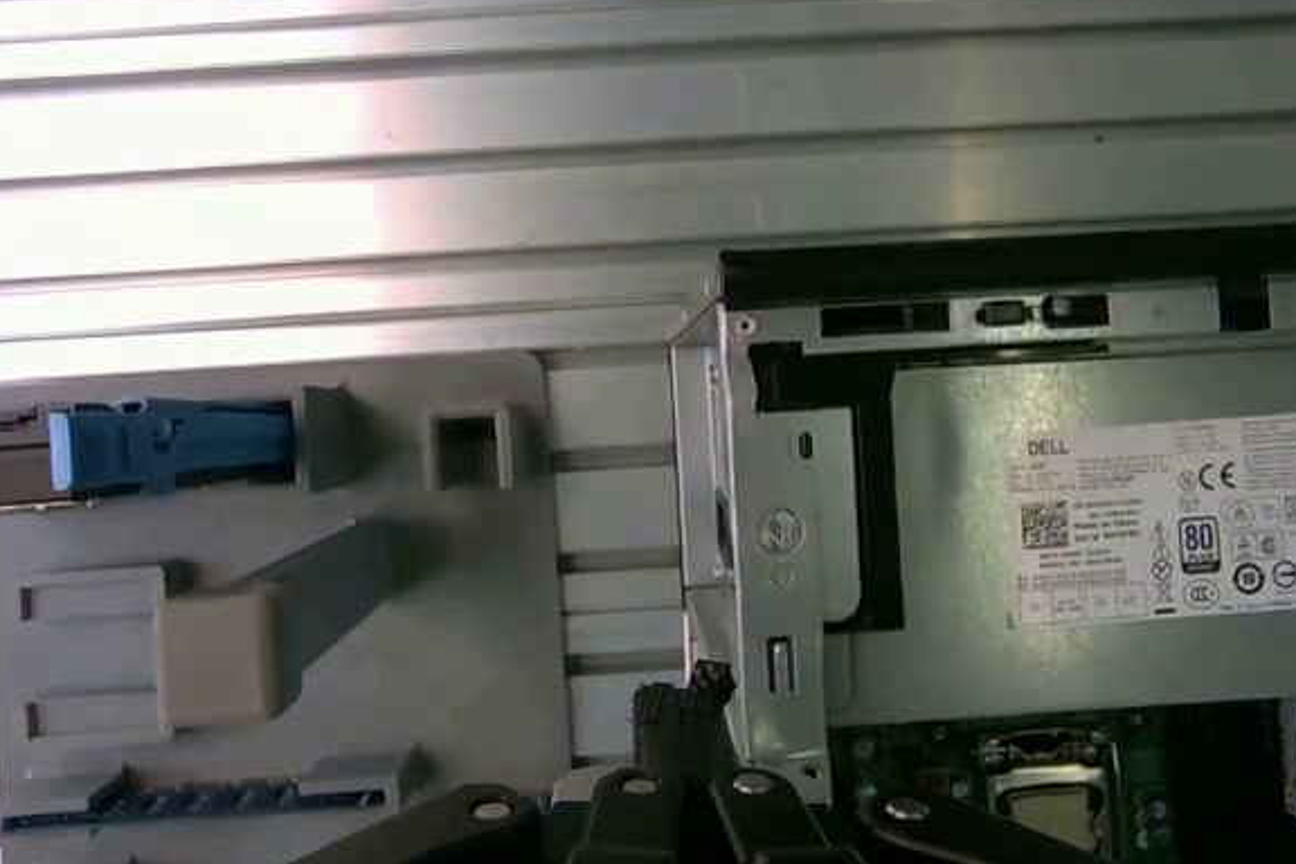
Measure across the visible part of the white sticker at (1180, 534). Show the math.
True span ≈ 4.2 cm
Edge pixels: (1174, 424), (1186, 617)
Span in the image = √((1186 − 1174)² + (617 − 424)²) = 193 px
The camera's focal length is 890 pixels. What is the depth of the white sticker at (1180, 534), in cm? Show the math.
Depth = focal length × true span / span in the image = 890 × 4.2 / 193 = 19.4 cm
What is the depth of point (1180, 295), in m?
0.183
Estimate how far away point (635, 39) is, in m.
0.353
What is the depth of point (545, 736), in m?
0.340
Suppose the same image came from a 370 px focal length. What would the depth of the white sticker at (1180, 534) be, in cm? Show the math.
Depth = focal length × true span / span in the image = 370 × 4.2 / 193 = 8.1 cm
